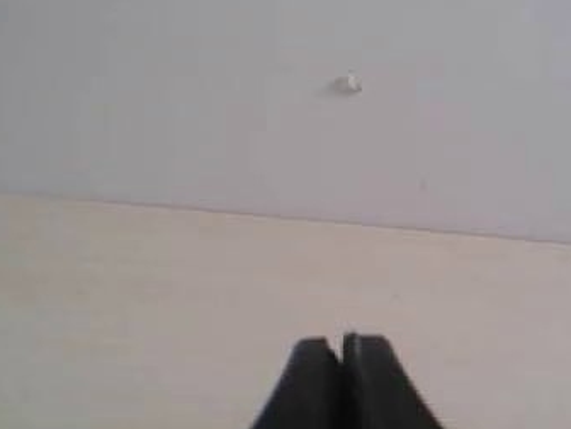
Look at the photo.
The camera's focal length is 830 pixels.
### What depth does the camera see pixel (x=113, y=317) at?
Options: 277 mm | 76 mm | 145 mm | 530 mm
530 mm

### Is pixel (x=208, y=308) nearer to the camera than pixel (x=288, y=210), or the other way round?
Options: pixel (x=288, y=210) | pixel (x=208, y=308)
pixel (x=208, y=308)

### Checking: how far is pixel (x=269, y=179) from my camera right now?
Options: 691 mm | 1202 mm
691 mm

